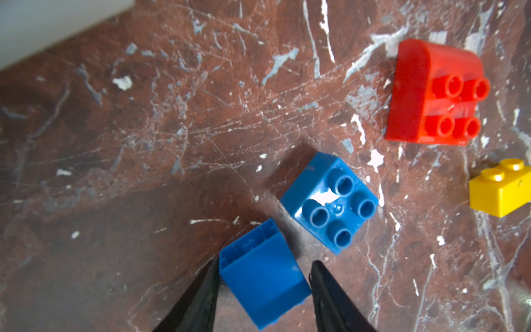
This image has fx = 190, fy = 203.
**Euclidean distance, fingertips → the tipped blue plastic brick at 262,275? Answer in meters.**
Around 0.009 m.

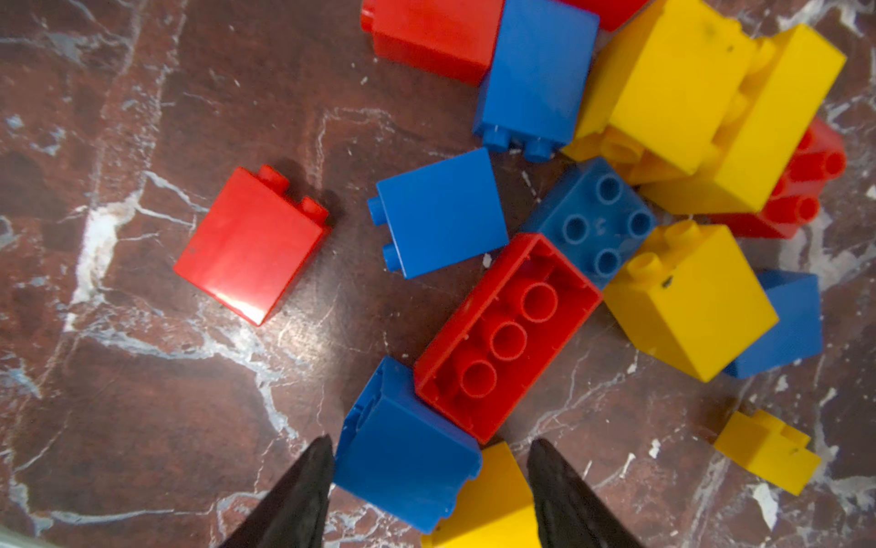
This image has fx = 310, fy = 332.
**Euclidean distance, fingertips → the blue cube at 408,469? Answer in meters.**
Around 0.007 m.

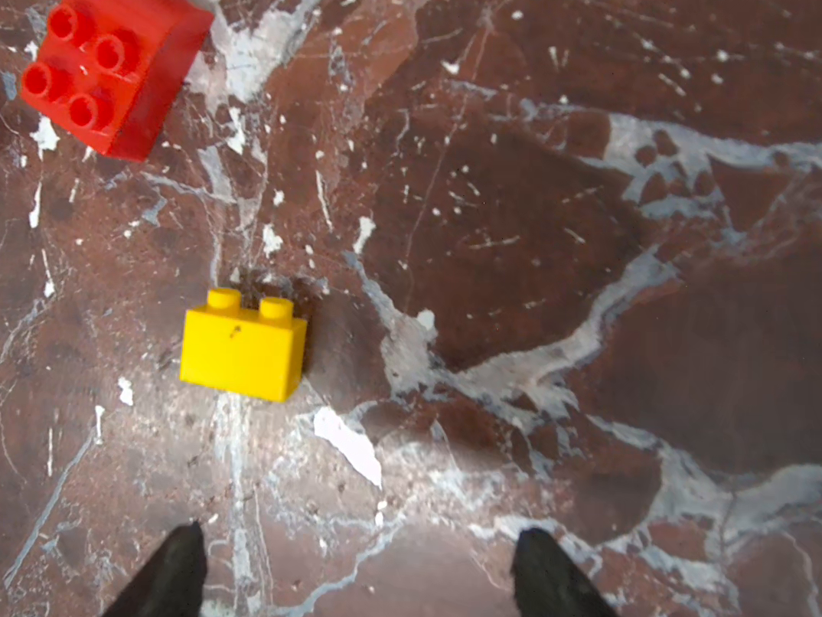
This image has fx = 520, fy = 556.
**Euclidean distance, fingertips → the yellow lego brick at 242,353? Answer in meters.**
Around 0.062 m.

